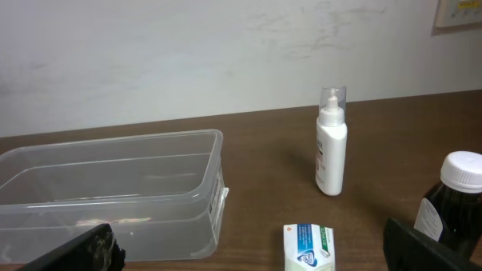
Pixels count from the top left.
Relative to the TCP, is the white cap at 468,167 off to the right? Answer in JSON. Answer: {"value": true}
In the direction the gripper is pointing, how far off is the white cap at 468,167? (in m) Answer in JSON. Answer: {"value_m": 0.097}
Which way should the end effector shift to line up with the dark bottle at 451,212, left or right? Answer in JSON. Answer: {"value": "right"}
